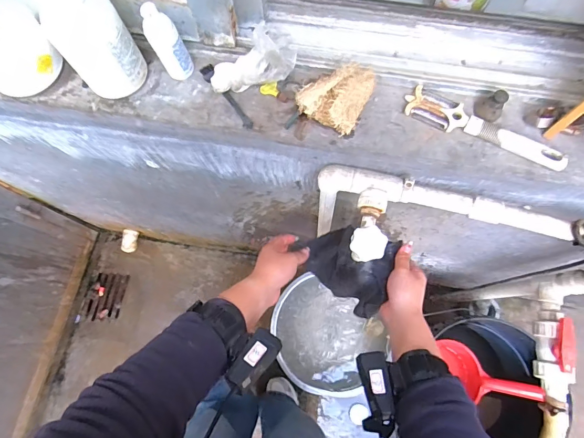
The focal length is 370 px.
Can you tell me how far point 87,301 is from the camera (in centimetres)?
145.2

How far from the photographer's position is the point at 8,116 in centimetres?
56.3

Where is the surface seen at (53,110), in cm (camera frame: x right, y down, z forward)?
(-33.4, -15.3, 51.6)

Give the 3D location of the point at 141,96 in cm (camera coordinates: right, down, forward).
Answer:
(-20.6, -16.8, 50.4)

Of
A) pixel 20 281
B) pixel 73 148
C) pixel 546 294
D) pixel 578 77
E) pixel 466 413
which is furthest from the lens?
pixel 20 281

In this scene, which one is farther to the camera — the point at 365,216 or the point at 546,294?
the point at 546,294

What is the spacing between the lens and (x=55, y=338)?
1.331m

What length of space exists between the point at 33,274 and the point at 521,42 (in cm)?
136.0

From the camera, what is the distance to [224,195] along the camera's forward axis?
78.2cm

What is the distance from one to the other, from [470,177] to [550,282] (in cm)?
40.4

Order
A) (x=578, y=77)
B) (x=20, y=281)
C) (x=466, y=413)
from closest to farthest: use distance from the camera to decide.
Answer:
(x=466, y=413) < (x=578, y=77) < (x=20, y=281)

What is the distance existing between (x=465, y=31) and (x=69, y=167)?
0.784 metres

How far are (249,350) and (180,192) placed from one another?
1.615 ft

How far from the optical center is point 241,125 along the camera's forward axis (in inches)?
19.09

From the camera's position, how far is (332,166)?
0.518m

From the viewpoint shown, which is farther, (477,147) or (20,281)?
(20,281)

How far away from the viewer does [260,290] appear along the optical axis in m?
0.494

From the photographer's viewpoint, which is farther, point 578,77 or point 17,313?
point 17,313

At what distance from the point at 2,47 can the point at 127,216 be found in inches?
28.92

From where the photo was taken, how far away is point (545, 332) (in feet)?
2.335

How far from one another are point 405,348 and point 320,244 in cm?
24.4

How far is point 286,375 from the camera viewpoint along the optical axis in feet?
4.205

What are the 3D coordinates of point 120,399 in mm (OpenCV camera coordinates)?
(-147, 155, 317)
